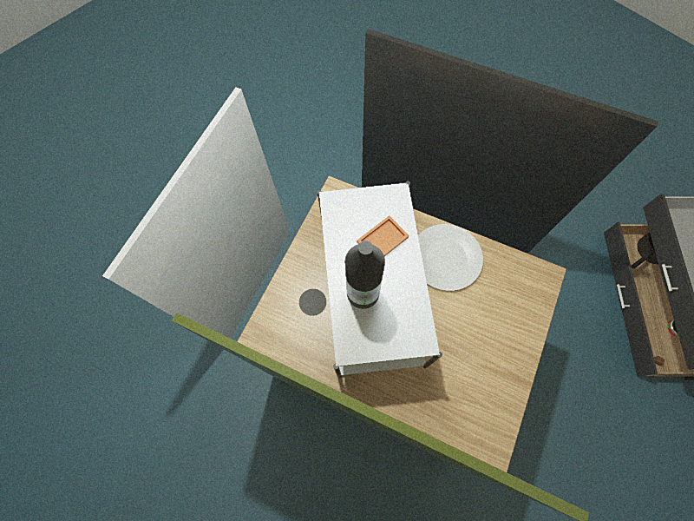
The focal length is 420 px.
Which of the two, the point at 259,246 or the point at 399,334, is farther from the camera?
the point at 259,246

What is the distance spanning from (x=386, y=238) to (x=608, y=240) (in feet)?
5.353

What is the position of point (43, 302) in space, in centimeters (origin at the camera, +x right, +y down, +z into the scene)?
(-157.9, 21.9, 216.4)

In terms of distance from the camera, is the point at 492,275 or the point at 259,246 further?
the point at 259,246

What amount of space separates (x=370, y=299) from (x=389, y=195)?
352mm

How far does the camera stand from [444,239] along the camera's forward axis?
4.652 feet

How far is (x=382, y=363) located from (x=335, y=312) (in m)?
0.279

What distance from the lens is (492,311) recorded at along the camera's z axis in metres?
1.329

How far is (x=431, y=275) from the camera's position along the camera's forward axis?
1365 mm

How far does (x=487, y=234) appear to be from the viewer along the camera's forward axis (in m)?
2.051

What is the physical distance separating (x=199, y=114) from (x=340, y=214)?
6.002 feet

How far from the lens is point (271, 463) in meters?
1.871

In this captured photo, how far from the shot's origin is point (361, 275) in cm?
87.0

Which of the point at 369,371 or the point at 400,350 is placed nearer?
the point at 400,350

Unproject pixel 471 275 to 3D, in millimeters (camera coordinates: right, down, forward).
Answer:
(407, 50, 1360)

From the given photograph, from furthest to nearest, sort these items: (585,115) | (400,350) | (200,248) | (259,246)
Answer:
(259,246), (200,248), (585,115), (400,350)

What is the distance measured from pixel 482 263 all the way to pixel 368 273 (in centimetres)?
64.9

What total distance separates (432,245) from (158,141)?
193.4 cm

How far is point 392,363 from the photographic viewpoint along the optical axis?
126.1 cm

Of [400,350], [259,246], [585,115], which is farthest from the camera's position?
[259,246]

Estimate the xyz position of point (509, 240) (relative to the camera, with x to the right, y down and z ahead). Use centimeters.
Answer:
(78.9, -9.5, 201.7)

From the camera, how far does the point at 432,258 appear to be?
1394 millimetres

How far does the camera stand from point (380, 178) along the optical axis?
202.9 centimetres
